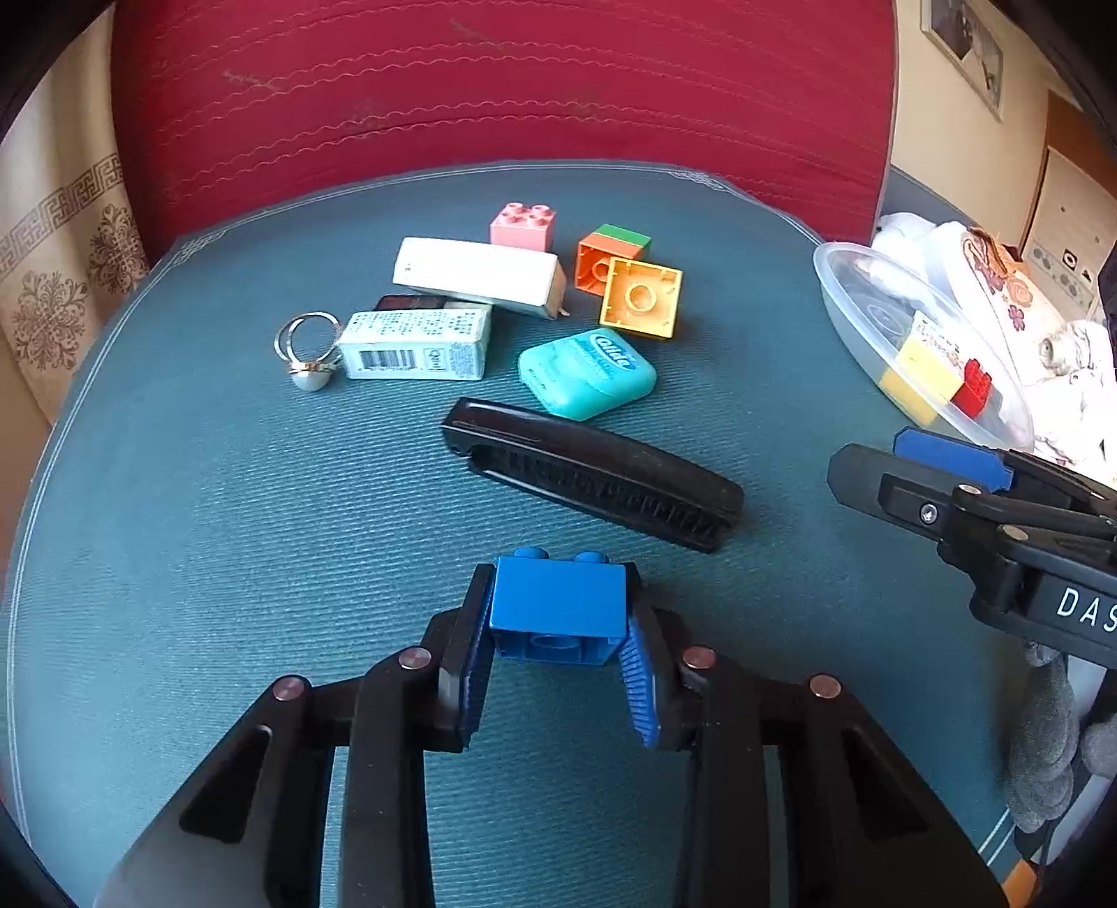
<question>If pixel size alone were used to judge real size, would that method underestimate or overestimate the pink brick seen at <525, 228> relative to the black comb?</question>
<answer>Underestimate.</answer>
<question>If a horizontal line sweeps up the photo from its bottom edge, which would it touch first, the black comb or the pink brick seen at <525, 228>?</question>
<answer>The black comb.</answer>
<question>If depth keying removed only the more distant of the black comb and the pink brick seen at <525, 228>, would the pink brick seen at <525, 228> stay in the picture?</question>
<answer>No.</answer>
